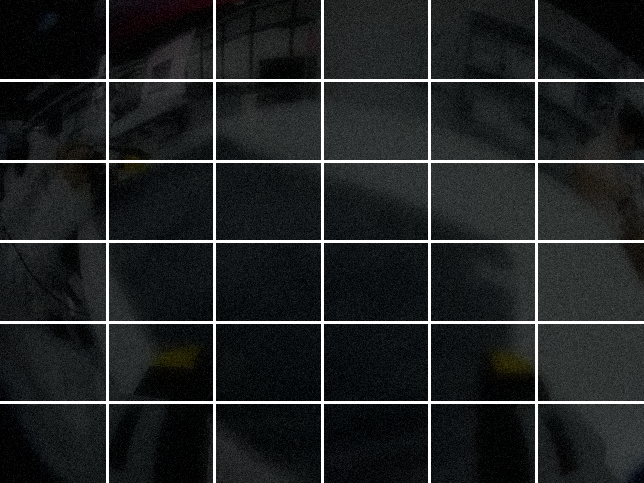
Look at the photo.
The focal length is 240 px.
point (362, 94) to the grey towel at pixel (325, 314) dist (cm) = 292.3
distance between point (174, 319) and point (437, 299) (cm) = 24.5
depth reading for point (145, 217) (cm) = 29.5
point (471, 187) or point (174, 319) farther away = point (471, 187)
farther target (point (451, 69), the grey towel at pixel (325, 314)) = point (451, 69)
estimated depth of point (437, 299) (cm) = 19.8
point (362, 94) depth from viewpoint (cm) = 241.5
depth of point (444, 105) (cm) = 198.7
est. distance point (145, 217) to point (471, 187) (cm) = 58.6
